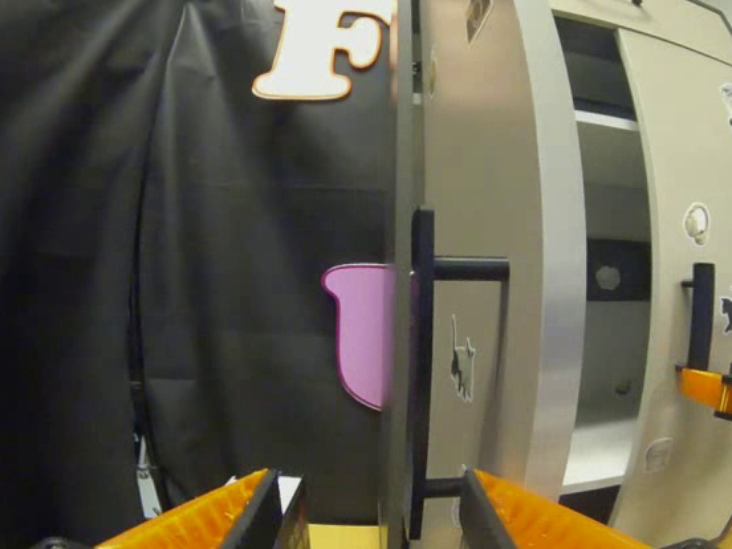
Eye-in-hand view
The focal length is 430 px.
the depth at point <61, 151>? around 18in
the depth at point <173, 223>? around 26in
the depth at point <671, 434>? around 14in
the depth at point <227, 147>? around 27in
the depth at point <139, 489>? around 23in
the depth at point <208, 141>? around 27in
